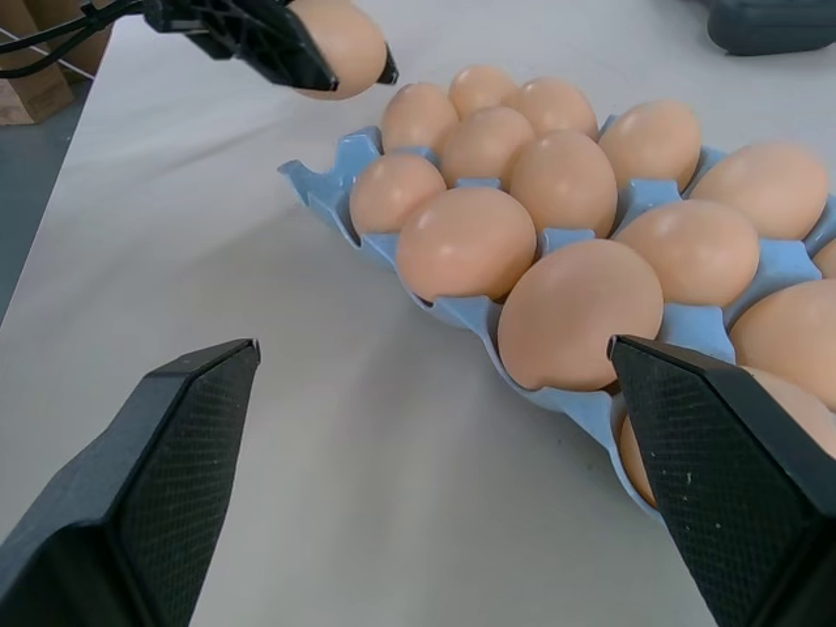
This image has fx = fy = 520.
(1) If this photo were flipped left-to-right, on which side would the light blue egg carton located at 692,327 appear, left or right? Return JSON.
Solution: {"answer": "left"}
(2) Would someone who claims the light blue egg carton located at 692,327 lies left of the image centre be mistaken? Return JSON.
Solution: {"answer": "yes"}
